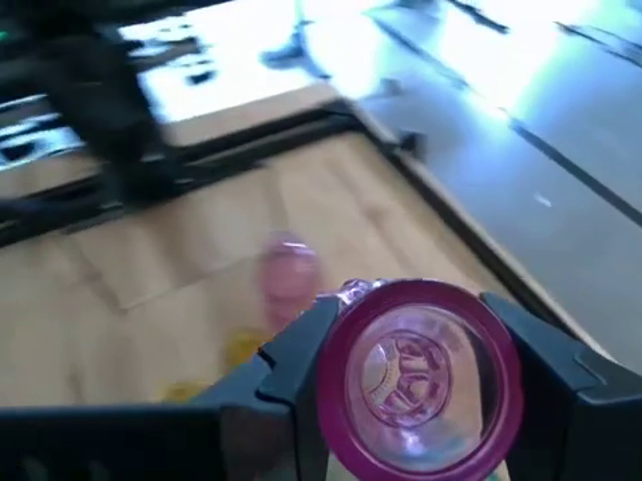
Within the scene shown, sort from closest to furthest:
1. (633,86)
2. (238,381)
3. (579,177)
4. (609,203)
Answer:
(238,381), (609,203), (579,177), (633,86)

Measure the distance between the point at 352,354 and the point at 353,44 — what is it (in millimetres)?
3148

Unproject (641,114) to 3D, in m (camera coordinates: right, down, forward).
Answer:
(1.760, -0.697, 2.206)

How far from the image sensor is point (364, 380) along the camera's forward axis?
0.077 metres

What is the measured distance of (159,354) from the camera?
1.579ft

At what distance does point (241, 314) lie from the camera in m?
0.506

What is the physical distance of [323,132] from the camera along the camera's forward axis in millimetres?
791

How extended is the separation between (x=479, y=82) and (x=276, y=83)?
1.996 meters

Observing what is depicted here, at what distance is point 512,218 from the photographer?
1.802 metres

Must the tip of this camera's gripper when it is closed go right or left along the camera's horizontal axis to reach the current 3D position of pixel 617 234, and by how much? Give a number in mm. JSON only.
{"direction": "right", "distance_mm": 1212}

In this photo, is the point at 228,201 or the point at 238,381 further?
the point at 228,201

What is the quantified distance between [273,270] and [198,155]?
1.309 feet

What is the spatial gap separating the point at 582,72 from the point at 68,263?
9.613ft

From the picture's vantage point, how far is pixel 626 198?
5.926 ft

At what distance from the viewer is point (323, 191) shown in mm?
699

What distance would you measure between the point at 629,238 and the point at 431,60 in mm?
1668

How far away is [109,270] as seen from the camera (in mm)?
624

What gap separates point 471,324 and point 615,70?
10.560 ft

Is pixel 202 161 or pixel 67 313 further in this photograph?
pixel 202 161

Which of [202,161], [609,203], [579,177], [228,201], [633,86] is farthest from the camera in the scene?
[633,86]

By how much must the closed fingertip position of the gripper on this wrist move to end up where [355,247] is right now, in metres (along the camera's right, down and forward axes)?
(0.028, -0.008, 0.510)

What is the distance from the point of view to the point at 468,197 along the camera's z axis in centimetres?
190.6

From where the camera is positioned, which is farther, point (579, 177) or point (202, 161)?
point (579, 177)

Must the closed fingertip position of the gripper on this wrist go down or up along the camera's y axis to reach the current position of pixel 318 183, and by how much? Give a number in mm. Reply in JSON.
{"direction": "up", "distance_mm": 111}

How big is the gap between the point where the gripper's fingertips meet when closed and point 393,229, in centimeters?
53.6

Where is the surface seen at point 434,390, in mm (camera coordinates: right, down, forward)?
(21, 27, 77)

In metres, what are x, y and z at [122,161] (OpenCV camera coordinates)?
(-0.285, -0.116, 0.662)
